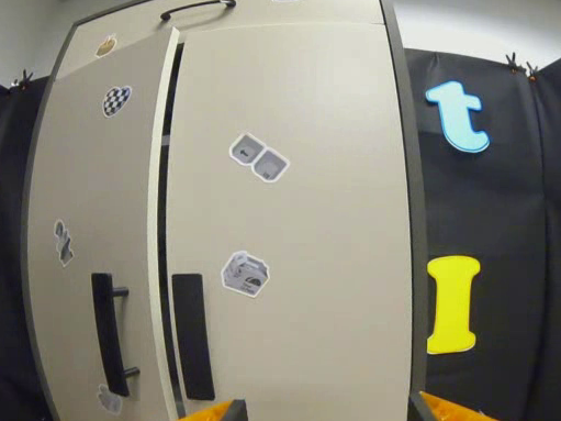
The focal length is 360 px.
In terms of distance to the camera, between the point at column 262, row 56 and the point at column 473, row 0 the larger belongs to the point at column 473, row 0.
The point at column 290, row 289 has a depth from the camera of 343 millimetres.
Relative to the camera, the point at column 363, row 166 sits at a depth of 356 millimetres.
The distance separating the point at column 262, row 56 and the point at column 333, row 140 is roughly 159 millimetres.
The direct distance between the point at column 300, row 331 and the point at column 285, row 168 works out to 190 millimetres.
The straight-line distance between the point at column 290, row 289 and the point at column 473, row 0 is 1725 millimetres.
